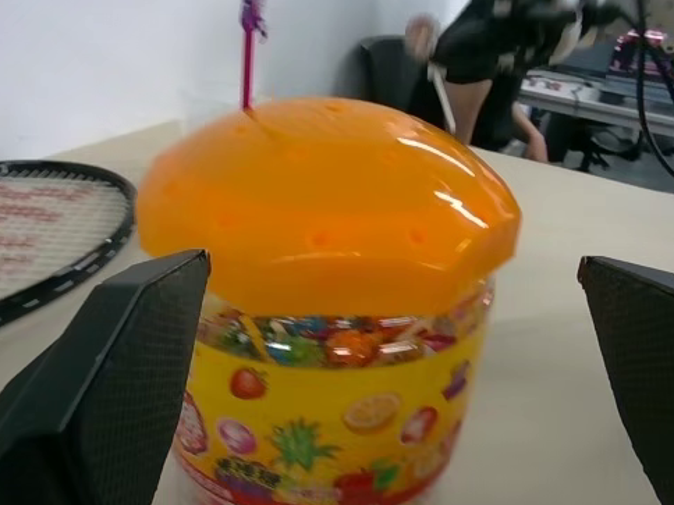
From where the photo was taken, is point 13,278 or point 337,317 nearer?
point 337,317

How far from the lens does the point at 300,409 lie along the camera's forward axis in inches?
6.88

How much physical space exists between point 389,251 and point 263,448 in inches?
3.30

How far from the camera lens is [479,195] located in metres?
0.174

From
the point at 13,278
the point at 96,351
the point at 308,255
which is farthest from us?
the point at 13,278

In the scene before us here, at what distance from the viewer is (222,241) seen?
0.509ft

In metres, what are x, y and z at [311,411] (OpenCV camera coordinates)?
(-0.008, 0.050, 0.175)

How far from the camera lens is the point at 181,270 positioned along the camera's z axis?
0.298ft

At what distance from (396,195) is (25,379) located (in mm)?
117

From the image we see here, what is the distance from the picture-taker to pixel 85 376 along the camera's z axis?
2.41 inches

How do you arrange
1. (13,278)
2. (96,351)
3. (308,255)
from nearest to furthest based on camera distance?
(96,351), (308,255), (13,278)

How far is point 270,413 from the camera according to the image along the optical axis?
17.8 cm

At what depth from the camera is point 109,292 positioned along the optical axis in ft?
0.247

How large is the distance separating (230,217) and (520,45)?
11.29 inches

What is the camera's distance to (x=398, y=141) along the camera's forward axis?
0.181 m

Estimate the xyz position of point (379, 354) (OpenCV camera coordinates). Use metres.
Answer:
(0.013, 0.031, 0.167)

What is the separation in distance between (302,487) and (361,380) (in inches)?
2.00

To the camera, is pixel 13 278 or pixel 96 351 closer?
pixel 96 351

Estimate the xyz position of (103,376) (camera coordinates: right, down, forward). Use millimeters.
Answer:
(-26, 14, 63)

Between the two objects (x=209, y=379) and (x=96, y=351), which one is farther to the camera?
(x=209, y=379)

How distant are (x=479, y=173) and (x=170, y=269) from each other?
0.126 meters

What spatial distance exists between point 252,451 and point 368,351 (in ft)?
0.191

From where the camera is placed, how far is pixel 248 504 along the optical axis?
20.4cm
